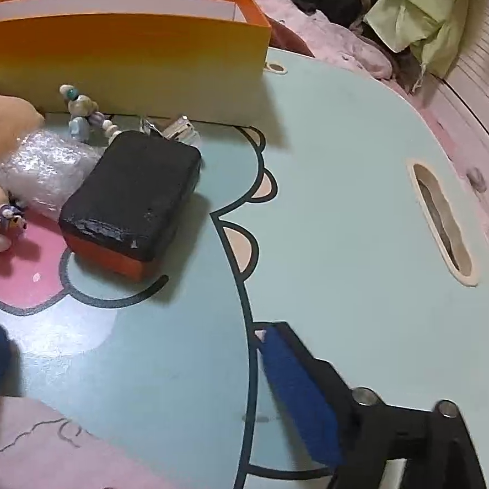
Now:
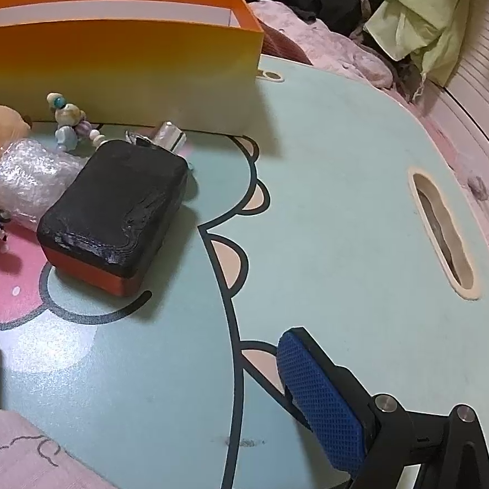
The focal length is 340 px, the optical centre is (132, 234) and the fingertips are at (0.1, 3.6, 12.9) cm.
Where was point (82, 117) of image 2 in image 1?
[94, 108]
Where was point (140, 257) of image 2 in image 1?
[158, 242]
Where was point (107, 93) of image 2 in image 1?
[117, 86]
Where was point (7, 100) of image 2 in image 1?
[19, 91]
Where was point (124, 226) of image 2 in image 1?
[144, 212]
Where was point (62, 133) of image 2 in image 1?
[76, 123]
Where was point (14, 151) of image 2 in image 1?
[32, 142]
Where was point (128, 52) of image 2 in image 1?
[140, 46]
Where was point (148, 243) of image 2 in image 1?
[164, 229]
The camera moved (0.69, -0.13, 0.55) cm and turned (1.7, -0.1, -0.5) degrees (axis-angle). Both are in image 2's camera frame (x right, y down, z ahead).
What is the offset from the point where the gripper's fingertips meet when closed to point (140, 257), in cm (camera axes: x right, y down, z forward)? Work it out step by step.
Same point in image 1: (158, 242)
Lens distortion: small
With the camera's turn undone = (158, 242) rotated by (-1.7, 0.1, 0.5) degrees = (159, 252)
Shift in x = 159 - 140 = 19 px
Pixels from centre = 159 - 132 = 27 px
Depth = (focal length * move right - pixels from centre * move ahead) / shift = (340 * 0.69 - 27 * 0.55) / 19 = (234.6 - 14.85) / 19 = 219.75 / 19 = 11.6 cm
Right of the camera = (x - centre x) * depth / focal length = (140 - 132) * 11.6 / 340 = 0.3 cm
Down from the camera = (y - centre y) * depth / focal length = (257 - 234) * 11.6 / 340 = 0.8 cm
Offset = (right, down, depth) - fingertips = (0.3, 0.8, 11.6) - (0.1, 3.6, 12.9) = (0.2, -2.8, -1.3) cm
Between the fingers? no
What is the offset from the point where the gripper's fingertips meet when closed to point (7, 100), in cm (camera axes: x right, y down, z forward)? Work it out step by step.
Same point in image 1: (19, 91)
Lens distortion: too large to triangulate
Depth ≈ 18.2 cm
Right of the camera ≈ -7.5 cm
Down from the camera ≈ -8.1 cm
Offset = (right, down, depth) - fingertips = (-7.5, -8.1, 18.2) - (0.1, 3.6, 12.9) = (-7.6, -11.7, 5.3) cm
Between the fingers? no
